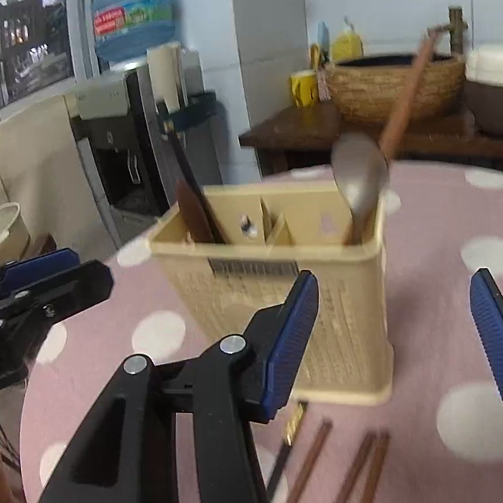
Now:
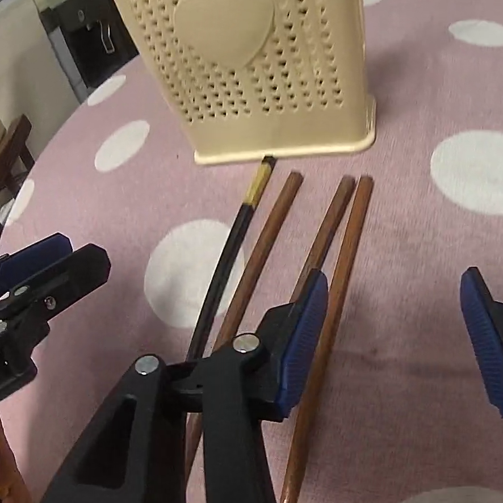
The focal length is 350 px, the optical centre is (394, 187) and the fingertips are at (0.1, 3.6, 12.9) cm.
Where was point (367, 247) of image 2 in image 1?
[384, 488]
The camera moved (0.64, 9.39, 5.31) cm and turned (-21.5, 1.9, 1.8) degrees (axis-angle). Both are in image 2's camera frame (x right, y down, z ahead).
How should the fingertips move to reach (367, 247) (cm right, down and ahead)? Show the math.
Match in image 1: (384, 488)
Lens distortion: too large to triangulate
Depth ≈ 17.5 cm
Right of the camera = (x − centre x) × depth ÷ focal length = (367 − 394) × 17.5 ÷ 350 = -1.4 cm
Down from the camera = (y − centre y) × depth ÷ focal length = (247 − 187) × 17.5 ÷ 350 = 3.0 cm
From the fingertips = (right, down, depth) − fingertips = (-1.4, 3.0, 17.5) − (0.1, 3.6, 12.9) = (-1.5, -0.6, 4.6) cm
Between the fingers? no
